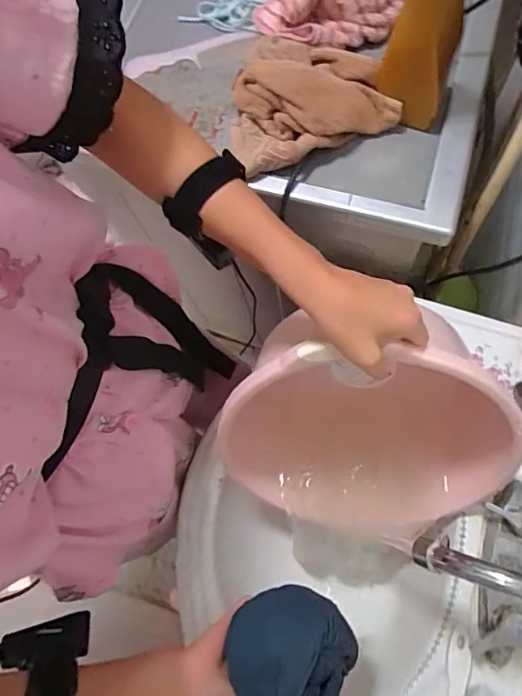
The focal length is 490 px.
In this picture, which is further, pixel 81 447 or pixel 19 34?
pixel 81 447

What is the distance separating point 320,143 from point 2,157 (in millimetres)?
390

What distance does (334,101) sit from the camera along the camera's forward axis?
573 millimetres

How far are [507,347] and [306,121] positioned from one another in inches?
15.83

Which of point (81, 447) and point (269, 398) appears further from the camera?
point (269, 398)

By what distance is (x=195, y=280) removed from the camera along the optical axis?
0.93m

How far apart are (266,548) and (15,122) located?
57.5cm

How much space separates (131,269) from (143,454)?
0.18 metres

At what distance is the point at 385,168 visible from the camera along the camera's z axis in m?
0.60

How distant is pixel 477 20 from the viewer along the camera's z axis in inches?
22.66

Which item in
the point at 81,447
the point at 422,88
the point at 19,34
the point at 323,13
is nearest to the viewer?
the point at 19,34

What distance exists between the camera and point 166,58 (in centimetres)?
67.6

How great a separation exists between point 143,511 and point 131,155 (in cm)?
32.8

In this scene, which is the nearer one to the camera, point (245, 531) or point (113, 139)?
point (113, 139)

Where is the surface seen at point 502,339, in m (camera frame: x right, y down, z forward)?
(0.333, -0.014, 0.652)

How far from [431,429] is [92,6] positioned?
577 mm

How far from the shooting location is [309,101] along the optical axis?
0.57 meters

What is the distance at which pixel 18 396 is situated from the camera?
1.051 ft

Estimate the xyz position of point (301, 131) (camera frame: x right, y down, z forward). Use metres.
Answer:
(0.051, -0.273, 0.582)

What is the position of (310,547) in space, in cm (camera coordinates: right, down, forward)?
(6.7, 25.7, 66.5)

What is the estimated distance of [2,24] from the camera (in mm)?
246

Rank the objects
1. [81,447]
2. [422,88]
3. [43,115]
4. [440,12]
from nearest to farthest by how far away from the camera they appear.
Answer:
[43,115], [81,447], [440,12], [422,88]

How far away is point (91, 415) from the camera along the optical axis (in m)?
0.42
